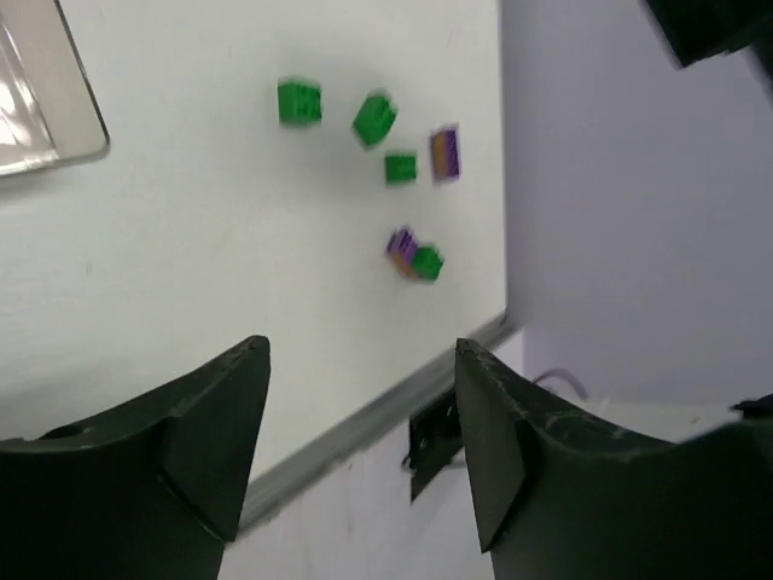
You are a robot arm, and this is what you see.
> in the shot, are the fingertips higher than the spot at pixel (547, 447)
Yes.
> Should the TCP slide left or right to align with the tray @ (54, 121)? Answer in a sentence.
The lateral correction needed for the tray is to the left.
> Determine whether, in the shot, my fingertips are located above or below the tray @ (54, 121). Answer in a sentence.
The fingertips appear below the tray @ (54, 121) in the shot.
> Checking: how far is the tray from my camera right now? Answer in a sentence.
Relative to the camera, the tray sits at a depth of 26.6cm.
